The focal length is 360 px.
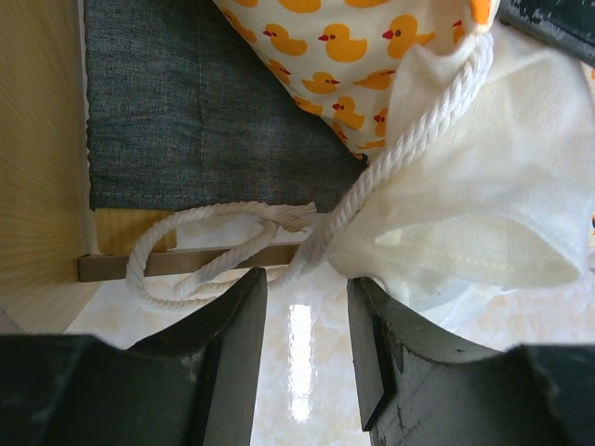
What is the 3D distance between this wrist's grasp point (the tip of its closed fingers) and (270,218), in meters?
0.05

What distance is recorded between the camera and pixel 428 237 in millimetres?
112

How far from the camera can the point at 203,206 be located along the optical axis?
175mm

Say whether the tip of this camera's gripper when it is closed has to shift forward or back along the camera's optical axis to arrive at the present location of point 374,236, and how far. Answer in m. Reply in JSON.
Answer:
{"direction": "back", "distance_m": 0.031}

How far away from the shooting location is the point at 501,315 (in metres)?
0.36

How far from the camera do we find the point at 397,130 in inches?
4.52

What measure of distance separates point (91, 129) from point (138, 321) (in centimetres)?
13.0

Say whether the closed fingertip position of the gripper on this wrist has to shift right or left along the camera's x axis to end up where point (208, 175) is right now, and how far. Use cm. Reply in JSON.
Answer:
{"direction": "left", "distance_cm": 4.7}

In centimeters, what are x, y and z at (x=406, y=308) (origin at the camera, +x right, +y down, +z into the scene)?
(2.7, 2.2, 9.3)

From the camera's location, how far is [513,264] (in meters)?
0.10

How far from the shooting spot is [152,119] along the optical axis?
165 mm

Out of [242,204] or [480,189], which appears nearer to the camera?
[480,189]

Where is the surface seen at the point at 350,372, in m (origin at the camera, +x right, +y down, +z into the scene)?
(0.038, 0.120, 0.291)

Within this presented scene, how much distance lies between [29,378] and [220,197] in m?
0.15

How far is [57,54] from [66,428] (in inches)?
5.26

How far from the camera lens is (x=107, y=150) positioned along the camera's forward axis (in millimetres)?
155

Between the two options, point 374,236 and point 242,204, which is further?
point 242,204

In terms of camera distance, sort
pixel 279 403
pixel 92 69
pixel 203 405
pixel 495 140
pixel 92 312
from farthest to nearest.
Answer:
pixel 279 403, pixel 92 312, pixel 92 69, pixel 495 140, pixel 203 405

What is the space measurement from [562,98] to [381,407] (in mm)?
96

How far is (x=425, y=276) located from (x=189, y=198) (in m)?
0.11

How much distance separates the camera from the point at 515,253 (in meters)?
0.10

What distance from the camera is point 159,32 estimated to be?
0.17 meters

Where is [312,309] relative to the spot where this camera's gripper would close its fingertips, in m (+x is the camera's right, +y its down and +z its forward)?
(0.007, 0.047, 0.131)

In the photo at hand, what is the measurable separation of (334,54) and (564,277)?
0.10m

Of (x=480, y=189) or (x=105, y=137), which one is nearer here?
(x=480, y=189)

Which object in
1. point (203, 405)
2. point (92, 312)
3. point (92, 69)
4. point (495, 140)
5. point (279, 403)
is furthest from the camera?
point (279, 403)

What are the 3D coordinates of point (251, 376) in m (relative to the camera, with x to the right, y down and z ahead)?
(-0.015, 0.046, 0.108)
